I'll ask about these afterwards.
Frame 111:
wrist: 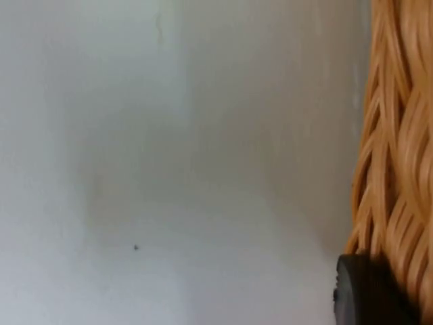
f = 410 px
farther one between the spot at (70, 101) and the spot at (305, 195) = The spot at (305, 195)
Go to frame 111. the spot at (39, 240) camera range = 118 millimetres
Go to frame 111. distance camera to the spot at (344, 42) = 127 millimetres
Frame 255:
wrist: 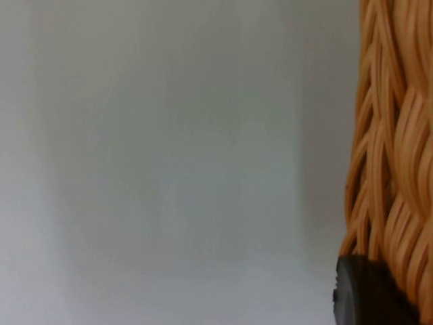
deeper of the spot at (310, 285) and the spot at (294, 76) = The spot at (310, 285)
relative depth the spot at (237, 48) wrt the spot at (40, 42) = 33 millimetres
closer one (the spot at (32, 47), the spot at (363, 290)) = The spot at (363, 290)
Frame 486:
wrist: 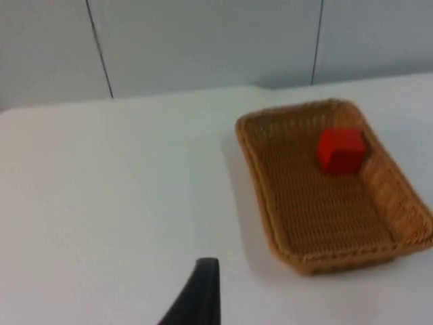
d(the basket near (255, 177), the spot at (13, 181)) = 376 millimetres
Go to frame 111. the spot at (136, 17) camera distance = 111 millimetres
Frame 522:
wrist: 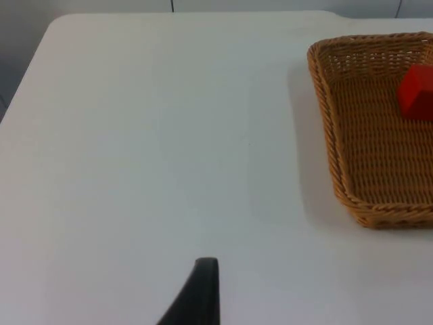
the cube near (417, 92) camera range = 518 millimetres
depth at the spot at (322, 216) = 469 millimetres
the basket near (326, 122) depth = 489 millimetres
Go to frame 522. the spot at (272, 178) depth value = 506 millimetres
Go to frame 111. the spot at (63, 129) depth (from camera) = 113 millimetres
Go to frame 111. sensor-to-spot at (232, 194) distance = 130 millimetres
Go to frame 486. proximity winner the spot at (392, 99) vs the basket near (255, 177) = The basket near (255, 177)
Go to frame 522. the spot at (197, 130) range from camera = 561 millimetres
